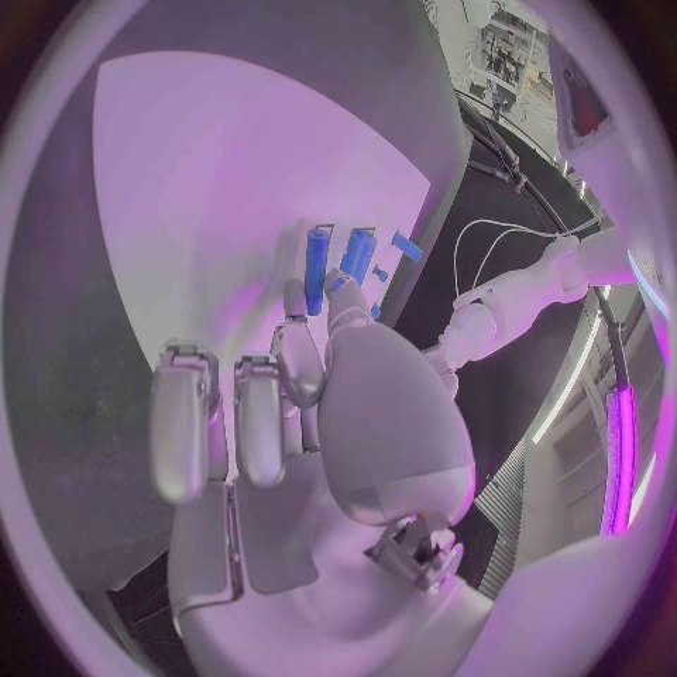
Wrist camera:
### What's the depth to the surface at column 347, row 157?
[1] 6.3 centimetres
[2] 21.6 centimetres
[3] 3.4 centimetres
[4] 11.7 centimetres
4

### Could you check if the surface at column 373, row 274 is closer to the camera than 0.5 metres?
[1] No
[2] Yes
2

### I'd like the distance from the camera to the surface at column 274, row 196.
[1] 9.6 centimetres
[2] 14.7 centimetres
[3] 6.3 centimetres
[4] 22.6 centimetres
1

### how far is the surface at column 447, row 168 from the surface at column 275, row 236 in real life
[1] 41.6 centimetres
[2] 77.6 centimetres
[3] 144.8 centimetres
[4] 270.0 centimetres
1

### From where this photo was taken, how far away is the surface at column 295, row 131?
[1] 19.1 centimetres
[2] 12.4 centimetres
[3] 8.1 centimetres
3

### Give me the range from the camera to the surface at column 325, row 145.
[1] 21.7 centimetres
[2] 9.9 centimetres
2

